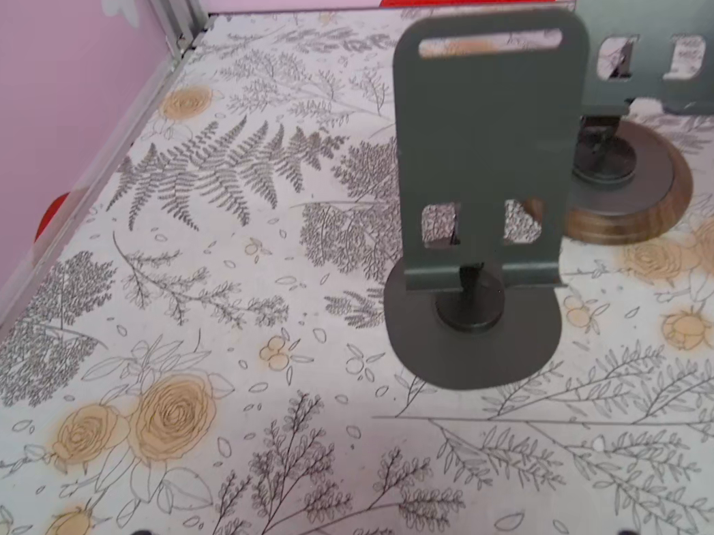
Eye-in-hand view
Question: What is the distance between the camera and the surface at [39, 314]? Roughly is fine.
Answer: 10 inches

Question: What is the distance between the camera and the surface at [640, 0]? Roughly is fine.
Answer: 7 inches

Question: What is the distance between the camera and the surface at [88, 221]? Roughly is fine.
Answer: 12 inches

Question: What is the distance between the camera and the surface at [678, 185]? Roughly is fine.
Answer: 9 inches

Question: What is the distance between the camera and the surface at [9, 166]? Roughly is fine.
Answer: 13 inches

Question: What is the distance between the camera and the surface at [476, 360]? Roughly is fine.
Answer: 8 inches

